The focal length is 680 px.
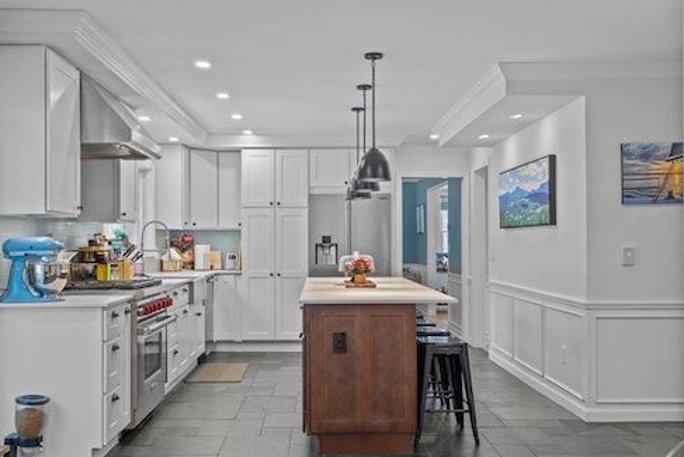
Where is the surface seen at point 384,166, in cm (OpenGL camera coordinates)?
(29, 42, -466)

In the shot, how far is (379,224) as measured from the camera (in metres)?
7.90

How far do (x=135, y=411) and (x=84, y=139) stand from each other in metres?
1.80

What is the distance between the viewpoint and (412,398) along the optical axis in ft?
13.2

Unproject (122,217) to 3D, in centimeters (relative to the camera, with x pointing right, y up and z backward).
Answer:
(-175, 9, -536)

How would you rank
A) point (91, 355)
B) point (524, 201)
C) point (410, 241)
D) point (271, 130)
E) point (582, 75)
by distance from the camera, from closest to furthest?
1. point (91, 355)
2. point (582, 75)
3. point (524, 201)
4. point (271, 130)
5. point (410, 241)

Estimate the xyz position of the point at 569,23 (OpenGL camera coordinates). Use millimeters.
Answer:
(1304, 1174, -3962)

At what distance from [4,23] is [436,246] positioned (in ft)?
27.8

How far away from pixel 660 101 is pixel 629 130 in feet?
0.97

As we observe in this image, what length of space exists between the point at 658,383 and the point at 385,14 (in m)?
3.24

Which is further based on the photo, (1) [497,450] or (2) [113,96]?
(2) [113,96]

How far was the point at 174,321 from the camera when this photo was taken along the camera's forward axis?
560 centimetres

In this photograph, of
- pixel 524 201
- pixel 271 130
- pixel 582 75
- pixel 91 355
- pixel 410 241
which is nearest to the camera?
pixel 91 355

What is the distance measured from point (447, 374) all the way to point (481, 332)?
3.44 m

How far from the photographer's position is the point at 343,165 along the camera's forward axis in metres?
7.93

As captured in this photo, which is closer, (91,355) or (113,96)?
(91,355)

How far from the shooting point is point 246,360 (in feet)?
23.7

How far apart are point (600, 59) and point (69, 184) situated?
3630mm

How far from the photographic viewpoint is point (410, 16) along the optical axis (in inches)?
151

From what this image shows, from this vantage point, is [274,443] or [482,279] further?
[482,279]

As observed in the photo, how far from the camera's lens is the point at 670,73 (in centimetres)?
487

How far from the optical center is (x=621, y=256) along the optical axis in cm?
489

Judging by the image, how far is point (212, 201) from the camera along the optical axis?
8.03m
